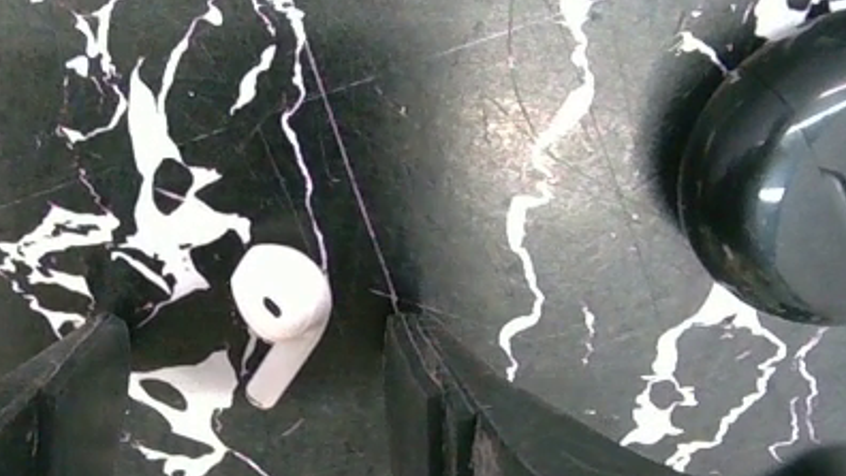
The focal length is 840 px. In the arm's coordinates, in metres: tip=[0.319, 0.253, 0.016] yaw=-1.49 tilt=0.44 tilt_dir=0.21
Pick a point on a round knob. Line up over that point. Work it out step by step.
Round knob: at (836, 163)
Where the gripper would land: (255, 323)
Offset right in the image ≈ 0.083 m
Offset up in the image ≈ 0.040 m
Image right, in the arm's axes = (cos(yaw), sin(yaw)) = (cos(-1.49), sin(-1.49)) = (0.081, -0.997)
Image up, in the arm's axes = (-sin(yaw), cos(yaw)) = (0.997, 0.081)
Move = offset right × image right + offset up × image up = 0.083 × (0.081, -0.997) + 0.040 × (0.997, 0.081) = (0.047, -0.080) m
Goal = tip + move = (0.319, 0.253) + (0.047, -0.080) = (0.366, 0.173) m
Distance to move = √(0.047² + (-0.080)²) = 0.093 m
Lined up already (within 0.02 m)? 0.093 ≥ 0.02, so no
